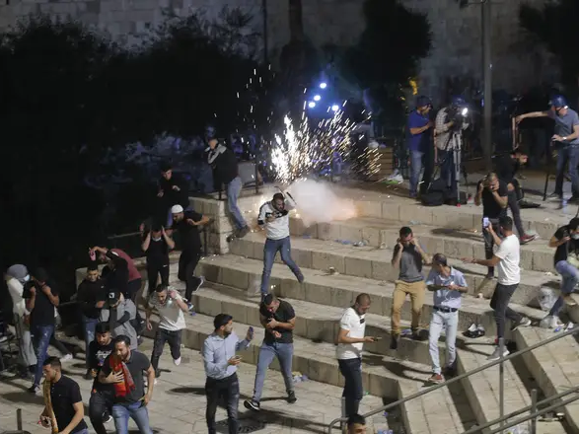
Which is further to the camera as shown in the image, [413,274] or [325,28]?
[325,28]

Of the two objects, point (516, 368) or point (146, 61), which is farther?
point (146, 61)

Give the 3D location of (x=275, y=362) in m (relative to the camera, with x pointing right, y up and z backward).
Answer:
(-0.20, -2.08, -15.34)

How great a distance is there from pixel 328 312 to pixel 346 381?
3.60m

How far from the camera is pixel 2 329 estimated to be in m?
16.7

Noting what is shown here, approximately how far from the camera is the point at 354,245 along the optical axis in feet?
59.1

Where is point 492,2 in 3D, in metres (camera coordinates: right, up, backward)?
(5.35, 5.65, -28.24)

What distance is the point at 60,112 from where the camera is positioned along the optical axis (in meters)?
29.8

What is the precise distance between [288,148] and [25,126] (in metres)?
8.75

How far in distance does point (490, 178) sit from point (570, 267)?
1.92m

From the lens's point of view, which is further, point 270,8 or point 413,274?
point 270,8

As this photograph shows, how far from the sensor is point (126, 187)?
30.4 metres

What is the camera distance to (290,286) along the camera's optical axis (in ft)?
55.4

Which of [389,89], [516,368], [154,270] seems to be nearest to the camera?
[516,368]

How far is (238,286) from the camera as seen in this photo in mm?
17546

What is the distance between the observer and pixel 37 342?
15022 millimetres

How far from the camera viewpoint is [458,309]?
43.5 feet

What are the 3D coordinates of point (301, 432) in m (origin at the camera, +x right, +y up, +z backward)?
(0.14, -2.63, -13.10)

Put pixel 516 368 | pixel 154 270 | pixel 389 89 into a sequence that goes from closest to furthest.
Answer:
pixel 516 368 < pixel 154 270 < pixel 389 89

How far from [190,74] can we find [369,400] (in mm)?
18327

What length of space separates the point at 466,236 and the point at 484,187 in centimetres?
248

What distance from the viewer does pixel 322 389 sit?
47.5ft

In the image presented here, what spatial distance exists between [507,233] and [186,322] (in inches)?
233
